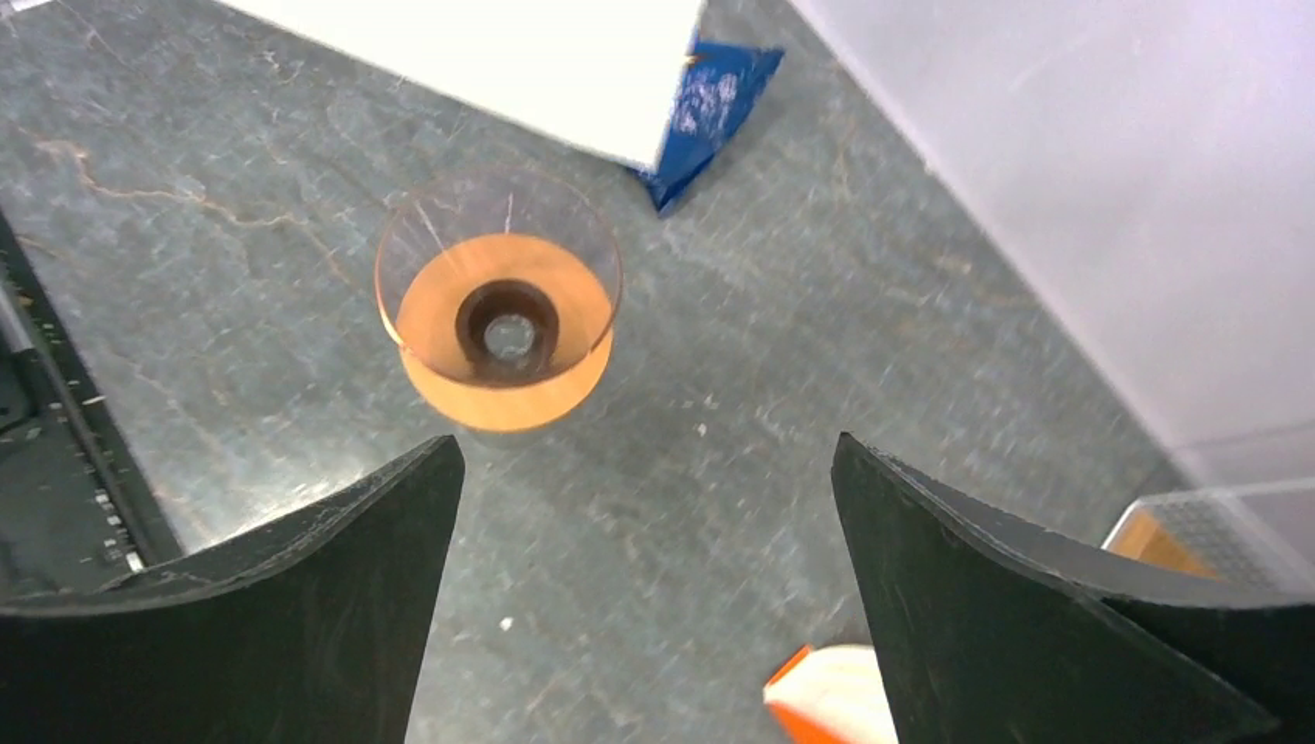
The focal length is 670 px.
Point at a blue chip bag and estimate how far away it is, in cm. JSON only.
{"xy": [728, 76], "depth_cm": 58.1}
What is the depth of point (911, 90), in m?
0.644
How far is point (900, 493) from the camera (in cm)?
11.0
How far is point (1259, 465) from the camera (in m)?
0.549
